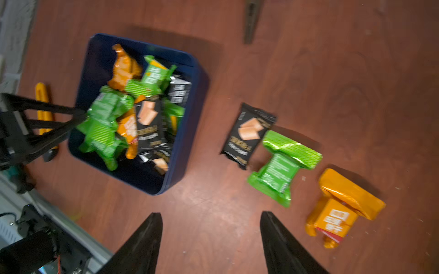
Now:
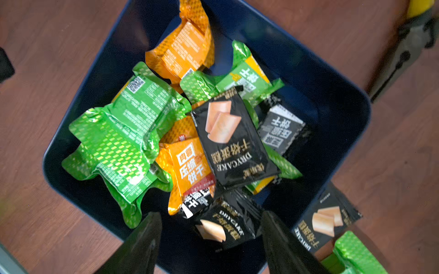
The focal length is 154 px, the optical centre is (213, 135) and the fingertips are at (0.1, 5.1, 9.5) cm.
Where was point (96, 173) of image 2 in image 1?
[92, 146]
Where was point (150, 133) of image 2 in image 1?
[111, 117]
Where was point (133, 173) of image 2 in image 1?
[108, 141]
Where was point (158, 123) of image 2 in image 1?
[115, 111]
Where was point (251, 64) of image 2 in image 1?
[154, 63]
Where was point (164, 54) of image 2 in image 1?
[114, 77]
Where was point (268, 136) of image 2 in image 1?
[173, 98]
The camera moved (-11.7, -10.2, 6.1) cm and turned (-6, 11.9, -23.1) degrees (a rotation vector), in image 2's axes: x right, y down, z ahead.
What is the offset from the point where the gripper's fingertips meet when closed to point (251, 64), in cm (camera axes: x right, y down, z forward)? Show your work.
Same point in image 1: (154, 63)
Lens distortion: small
With the camera's turn undone = (154, 63) rotated by (6, -11.9, 23.1) degrees = (153, 7)
Parallax in x = 153 - 251 = -98 px
Pixels from centre = 153 - 213 = -60 px
Depth = (focal length * move right - pixels from centre * move ahead) / parallax = (154 * (-11.7) - (-60) * 6.1) / (-98) = (-1801.8 - (-366)) / (-98) = -1435.8 / (-98) = 14.7 cm
Right of the camera: about 3.6 cm
Down from the camera: about -6.3 cm
From the fingertips = (right, down, depth) - fingertips = (3.6, -6.3, 14.7) - (0.1, 5.1, 9.5) = (3.5, -11.4, 5.2) cm
Would closing now pinch that exact spot? no
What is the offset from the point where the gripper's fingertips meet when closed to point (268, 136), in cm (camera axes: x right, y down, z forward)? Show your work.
Same point in image 1: (173, 98)
Lens distortion: small
With the camera's turn undone = (173, 98) rotated by (6, -11.9, 23.1) degrees = (159, 56)
Parallax in x = 159 - 268 = -109 px
Pixels from centre = 159 - 213 = -54 px
Depth = (focal length * move right - pixels from centre * move ahead) / parallax = (154 * (-11.7) - (-54) * 6.1) / (-109) = (-1801.8 - (-329.4)) / (-109) = -1472.4 / (-109) = 13.5 cm
Right of the camera = (x - centre x) * depth / focal length = (268 - 213) * 13.5 / 154 = 4.8 cm
Down from the camera = (y - centre y) * depth / focal length = (136 - 135) * 13.5 / 154 = 0.1 cm
From the fingertips = (right, down, depth) - fingertips = (4.8, 0.1, 13.5) - (0.1, 5.1, 9.5) = (4.7, -5.0, 4.0) cm
Would closing now pinch that exact spot? no
